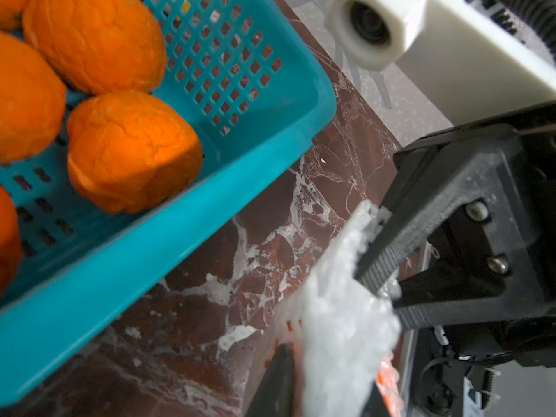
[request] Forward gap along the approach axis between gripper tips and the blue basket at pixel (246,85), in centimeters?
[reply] 16.1 cm.
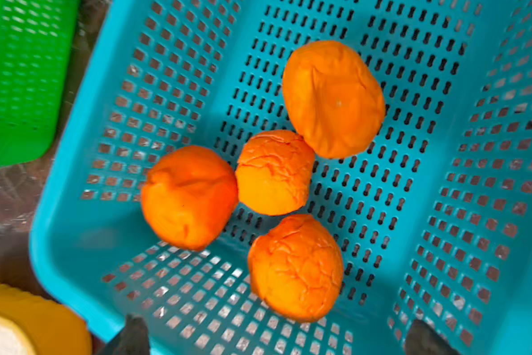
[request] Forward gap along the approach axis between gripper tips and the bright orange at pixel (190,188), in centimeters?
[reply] 11.4 cm.
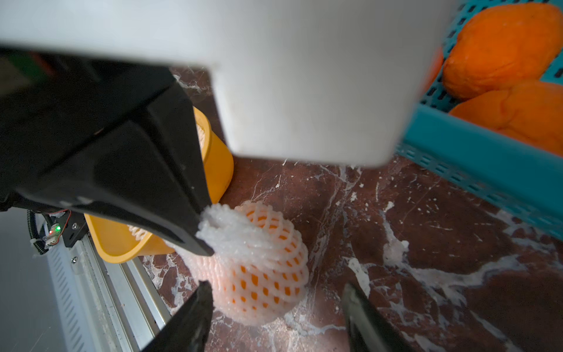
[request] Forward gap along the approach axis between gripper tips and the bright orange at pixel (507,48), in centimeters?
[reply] 8.1 cm.
